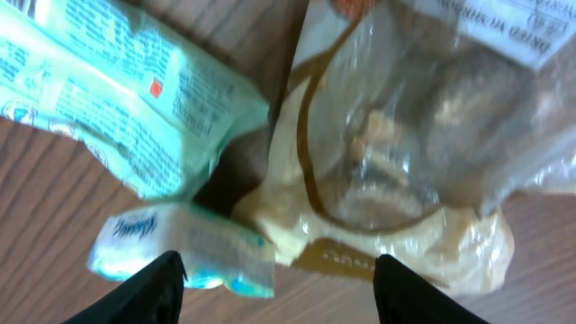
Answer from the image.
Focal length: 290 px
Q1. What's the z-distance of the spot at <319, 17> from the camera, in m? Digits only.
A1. 0.109

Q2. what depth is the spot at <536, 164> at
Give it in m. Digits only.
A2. 0.098

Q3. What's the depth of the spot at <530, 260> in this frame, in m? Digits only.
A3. 0.183

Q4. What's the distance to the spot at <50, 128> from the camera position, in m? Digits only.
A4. 0.125

